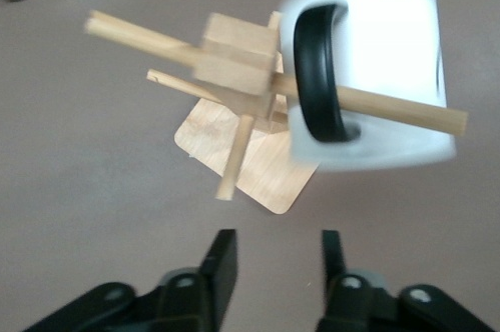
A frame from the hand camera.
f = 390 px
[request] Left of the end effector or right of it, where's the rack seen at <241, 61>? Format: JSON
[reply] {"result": "left"}
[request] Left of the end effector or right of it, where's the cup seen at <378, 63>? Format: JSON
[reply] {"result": "right"}
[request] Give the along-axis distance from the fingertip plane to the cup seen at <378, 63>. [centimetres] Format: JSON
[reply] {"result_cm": 1.4}
